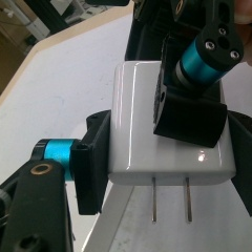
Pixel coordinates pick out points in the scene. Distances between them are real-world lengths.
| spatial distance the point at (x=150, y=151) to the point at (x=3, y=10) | 296.6 cm |
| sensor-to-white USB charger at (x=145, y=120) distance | 9.5 cm |
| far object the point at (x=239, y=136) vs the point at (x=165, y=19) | The point at (x=165, y=19) |
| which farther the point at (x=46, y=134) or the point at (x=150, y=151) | The point at (x=46, y=134) |
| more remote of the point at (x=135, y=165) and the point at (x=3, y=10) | The point at (x=3, y=10) |
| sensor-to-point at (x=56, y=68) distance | 47.1 cm |
